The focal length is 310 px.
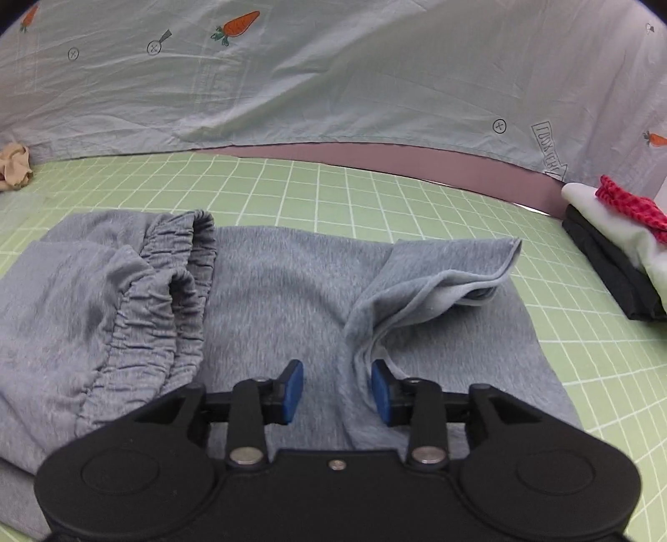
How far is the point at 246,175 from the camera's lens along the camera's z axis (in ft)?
1.216

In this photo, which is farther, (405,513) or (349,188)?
(349,188)

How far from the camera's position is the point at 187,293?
0.151 m

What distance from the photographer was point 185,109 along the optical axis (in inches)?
14.73

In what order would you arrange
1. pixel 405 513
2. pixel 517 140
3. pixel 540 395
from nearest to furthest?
pixel 405 513
pixel 540 395
pixel 517 140

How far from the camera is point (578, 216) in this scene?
0.430 m

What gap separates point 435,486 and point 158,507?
1.94 inches

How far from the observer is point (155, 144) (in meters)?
0.392

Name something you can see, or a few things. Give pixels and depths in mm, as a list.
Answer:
- pale printed sheet (334, 75): 366 mm
- elastic waistband (179, 284): 148 mm
- grey garment (284, 300): 206 mm

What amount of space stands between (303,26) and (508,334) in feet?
1.435

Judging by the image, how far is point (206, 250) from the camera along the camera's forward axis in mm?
212

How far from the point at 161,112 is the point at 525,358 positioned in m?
0.561

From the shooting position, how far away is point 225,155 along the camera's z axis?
40.9 cm

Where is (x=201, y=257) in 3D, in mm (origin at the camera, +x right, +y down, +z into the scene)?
(-100, -22, 208)

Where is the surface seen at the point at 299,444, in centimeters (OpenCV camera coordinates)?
(-2.0, 7.5, 13.6)

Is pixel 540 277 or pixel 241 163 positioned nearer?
pixel 540 277

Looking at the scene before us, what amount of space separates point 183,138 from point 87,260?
319 mm

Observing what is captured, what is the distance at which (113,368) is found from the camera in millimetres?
123
